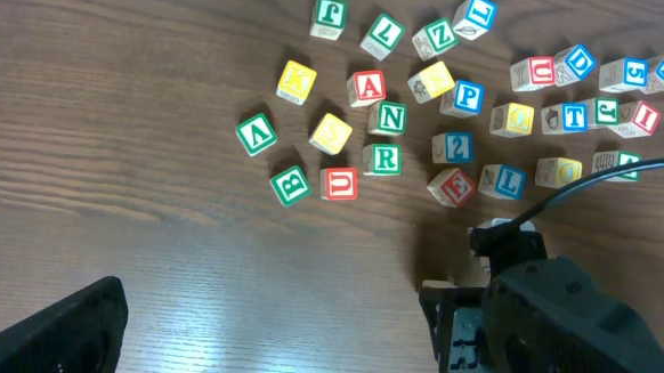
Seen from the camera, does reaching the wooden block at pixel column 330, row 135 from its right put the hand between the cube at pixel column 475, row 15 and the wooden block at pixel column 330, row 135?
Yes.

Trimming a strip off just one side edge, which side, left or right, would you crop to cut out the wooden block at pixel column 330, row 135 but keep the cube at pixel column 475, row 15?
Left.

